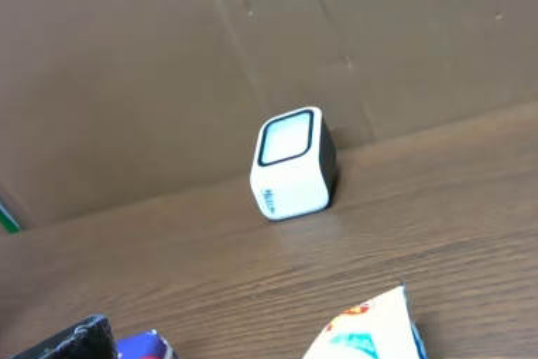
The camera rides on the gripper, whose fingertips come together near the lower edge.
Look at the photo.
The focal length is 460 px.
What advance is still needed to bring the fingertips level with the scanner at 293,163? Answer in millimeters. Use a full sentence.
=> Ignoring sideways offset, the scanner at 293,163 is ahead of the fingertips along the approach axis by 413 mm.
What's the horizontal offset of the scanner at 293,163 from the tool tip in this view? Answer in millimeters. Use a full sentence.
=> The side-to-side move that centers the gripper on the scanner at 293,163 is 49 mm left.
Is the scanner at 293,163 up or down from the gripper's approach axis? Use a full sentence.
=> To aim directly at the scanner at 293,163, the end effector must shift, in its own frame, down.
